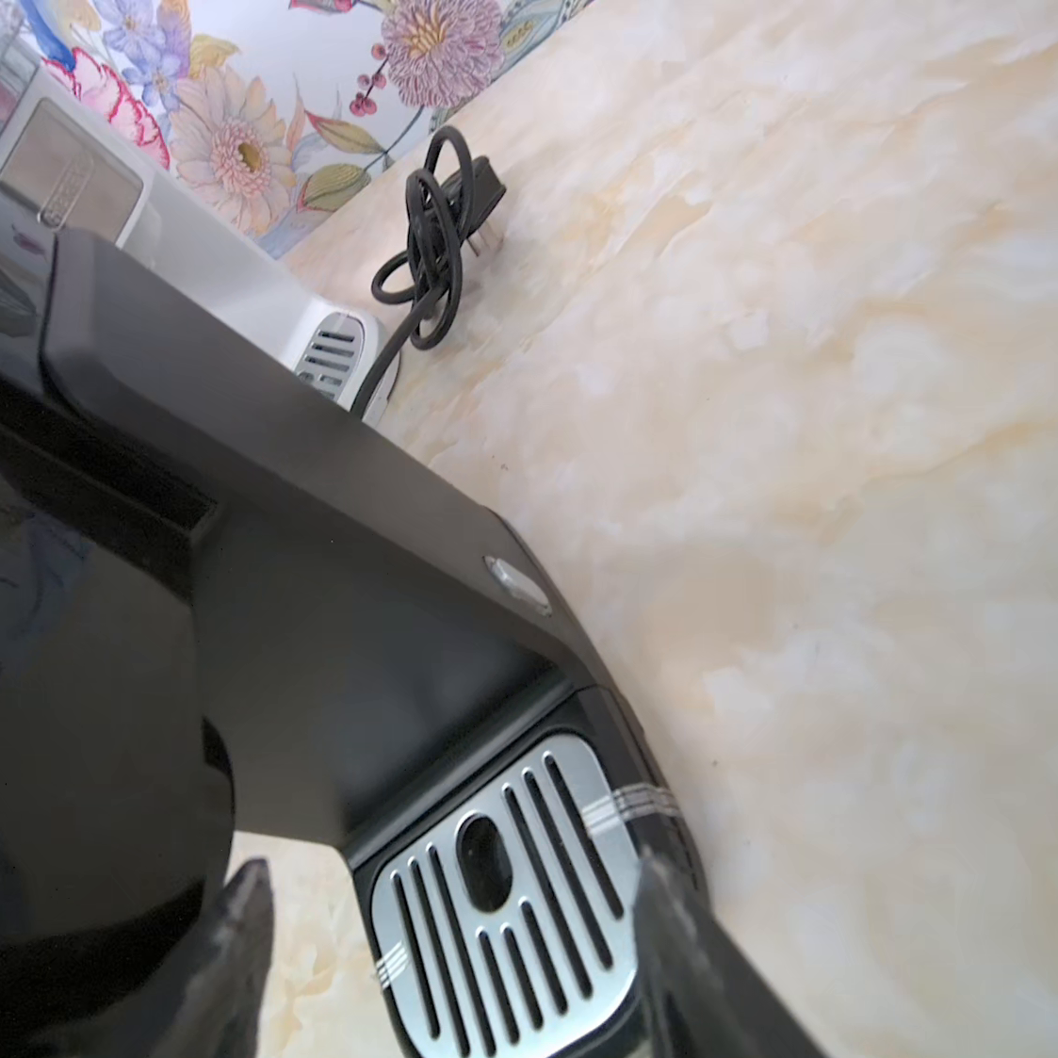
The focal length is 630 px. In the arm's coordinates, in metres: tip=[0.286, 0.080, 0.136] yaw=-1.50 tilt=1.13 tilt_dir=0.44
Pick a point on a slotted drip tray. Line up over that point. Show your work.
Slotted drip tray: at (508, 938)
Going straight down, the gripper lands at: (726, 925)
Gap right in the picture ~ -0.057 m
Gap up in the picture ~ -0.004 m
Picture right, in the arm's axes = (cos(yaw), sin(yaw)) = (cos(-1.50), sin(-1.50)) = (0.071, -0.997)
Picture up, in the arm's axes = (-sin(yaw), cos(yaw)) = (0.997, 0.071)
Move = gap right * picture right + gap up * picture up = -0.057 * (0.071, -0.997) + (-0.004) * (0.997, 0.071) = (-0.008, 0.057) m
New position = tip + move = (0.286, 0.080) + (-0.008, 0.057) = (0.278, 0.137) m
Length of the move = sqrt((-0.008)**2 + 0.057**2) = 0.058 m
Already lined up (within 0.02 m)? 0.058 >= 0.02, so no
